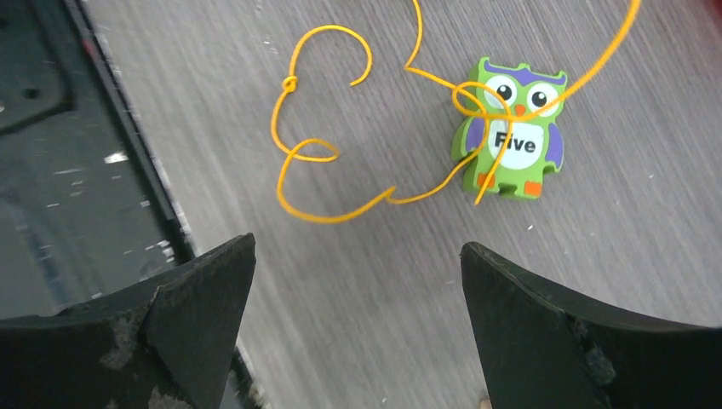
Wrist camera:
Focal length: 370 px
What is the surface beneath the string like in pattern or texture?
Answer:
It is grey with fine, streaky lines like wood grain.
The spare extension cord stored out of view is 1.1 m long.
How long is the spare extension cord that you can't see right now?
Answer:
The spare extension cord is 1.1 m long.
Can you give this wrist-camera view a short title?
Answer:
Green owl toy and yellow string
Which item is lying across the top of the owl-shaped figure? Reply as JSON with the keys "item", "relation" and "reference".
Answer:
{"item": "yellow-orange string", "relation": "on", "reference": "owl-shaped figure"}
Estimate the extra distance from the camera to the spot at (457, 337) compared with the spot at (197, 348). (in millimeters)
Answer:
102
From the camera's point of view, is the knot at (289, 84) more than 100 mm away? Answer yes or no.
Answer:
Yes
